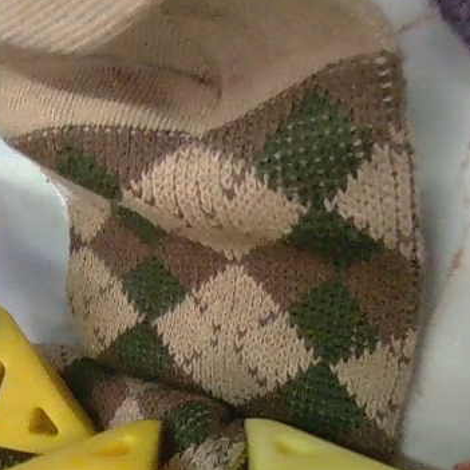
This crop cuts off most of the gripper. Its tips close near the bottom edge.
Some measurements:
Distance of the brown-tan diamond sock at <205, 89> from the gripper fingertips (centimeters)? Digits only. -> 6.2
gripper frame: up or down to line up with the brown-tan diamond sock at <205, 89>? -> up
